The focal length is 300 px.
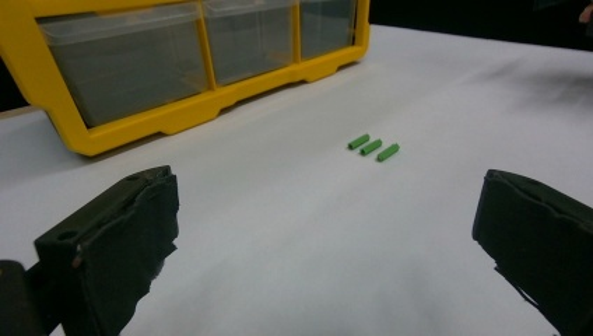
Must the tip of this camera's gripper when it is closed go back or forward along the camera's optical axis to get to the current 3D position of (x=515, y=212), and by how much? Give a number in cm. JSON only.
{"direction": "back", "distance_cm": 3.7}

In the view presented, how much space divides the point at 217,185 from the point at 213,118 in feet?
0.367

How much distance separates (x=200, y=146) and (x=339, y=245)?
15.8 centimetres

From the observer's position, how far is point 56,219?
19.6 centimetres

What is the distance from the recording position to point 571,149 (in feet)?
0.817

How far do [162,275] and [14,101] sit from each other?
12.95 inches

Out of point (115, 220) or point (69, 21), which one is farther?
point (69, 21)

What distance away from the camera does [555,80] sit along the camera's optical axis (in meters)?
0.377

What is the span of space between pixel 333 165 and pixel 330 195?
3.6cm

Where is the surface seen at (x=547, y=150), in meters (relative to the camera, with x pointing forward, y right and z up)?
(0.247, 0.206, 0.015)

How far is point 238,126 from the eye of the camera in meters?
0.298

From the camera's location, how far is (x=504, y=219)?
0.080 m

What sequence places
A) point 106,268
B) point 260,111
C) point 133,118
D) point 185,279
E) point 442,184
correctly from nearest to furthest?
point 106,268 < point 185,279 < point 442,184 < point 133,118 < point 260,111

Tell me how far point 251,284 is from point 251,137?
0.153 m

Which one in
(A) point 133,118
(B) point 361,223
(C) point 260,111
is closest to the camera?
(B) point 361,223

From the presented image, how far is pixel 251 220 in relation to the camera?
0.629ft

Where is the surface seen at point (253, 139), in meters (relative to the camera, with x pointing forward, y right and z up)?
(0.277, -0.039, 0.026)

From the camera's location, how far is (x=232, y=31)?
0.300 metres

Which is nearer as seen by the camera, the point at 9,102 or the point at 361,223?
the point at 361,223

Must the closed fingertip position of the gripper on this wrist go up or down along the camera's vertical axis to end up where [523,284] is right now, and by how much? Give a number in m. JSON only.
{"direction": "down", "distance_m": 0.022}

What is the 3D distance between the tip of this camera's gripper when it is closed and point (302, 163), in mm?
129

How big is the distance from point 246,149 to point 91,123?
128 mm

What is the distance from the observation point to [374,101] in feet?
1.113

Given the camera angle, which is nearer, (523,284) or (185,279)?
(523,284)

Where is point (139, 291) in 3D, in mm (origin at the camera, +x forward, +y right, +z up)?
(72, -38, -30)

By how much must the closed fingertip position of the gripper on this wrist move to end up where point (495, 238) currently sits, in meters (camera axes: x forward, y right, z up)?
(-0.030, 0.045, -0.012)

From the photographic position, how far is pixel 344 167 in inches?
9.33
